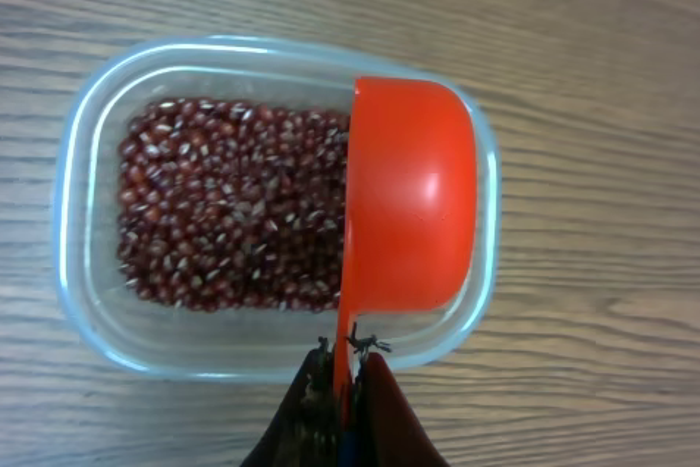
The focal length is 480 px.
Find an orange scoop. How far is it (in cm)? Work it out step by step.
Pixel: (411, 141)
Edge pixels: (345, 237), (471, 245)
Size in pixels = √((471 - 345)² + (245 - 237)²) = 126 px
Actual size ≈ 2.9 cm
Depth = focal length × actual size / size in pixels = 480 × 2.9 / 126 = 11.0 cm
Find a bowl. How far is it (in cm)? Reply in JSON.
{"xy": [235, 344], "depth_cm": 22.4}
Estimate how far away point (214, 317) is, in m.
0.215
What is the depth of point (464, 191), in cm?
10.4
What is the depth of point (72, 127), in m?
0.144
